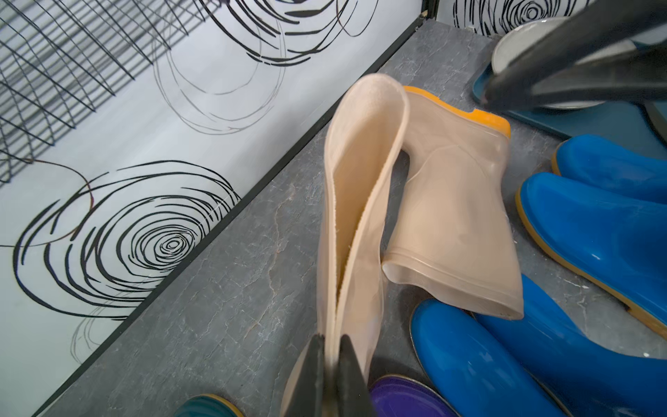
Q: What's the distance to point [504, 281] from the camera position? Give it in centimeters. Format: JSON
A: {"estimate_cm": 25.1}
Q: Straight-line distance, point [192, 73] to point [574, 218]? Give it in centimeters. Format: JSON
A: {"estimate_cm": 52.7}
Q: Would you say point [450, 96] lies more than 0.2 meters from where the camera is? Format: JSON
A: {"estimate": true}
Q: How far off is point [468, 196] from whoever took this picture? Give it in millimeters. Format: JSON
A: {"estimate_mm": 305}
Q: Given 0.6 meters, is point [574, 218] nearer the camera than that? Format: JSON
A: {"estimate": true}
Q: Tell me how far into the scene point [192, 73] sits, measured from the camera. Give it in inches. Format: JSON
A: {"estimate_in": 12.6}
